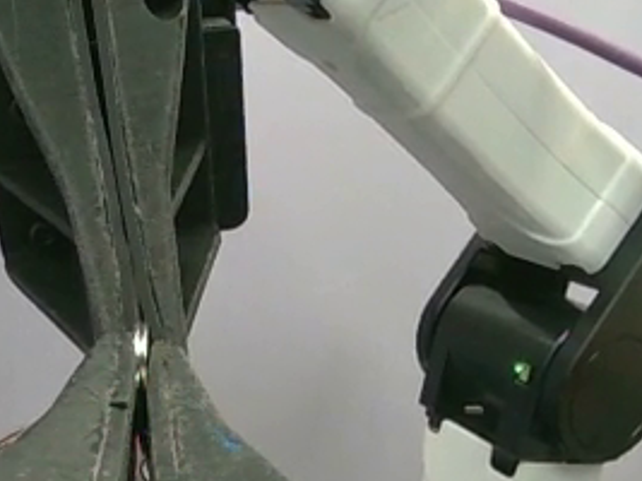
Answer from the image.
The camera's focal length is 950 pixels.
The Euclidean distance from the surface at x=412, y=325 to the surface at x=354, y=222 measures 0.091 m.
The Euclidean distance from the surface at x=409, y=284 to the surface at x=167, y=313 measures 0.588 m.
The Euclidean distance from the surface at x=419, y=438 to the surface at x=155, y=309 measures 0.625 m.
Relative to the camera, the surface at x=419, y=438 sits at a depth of 0.759 m.
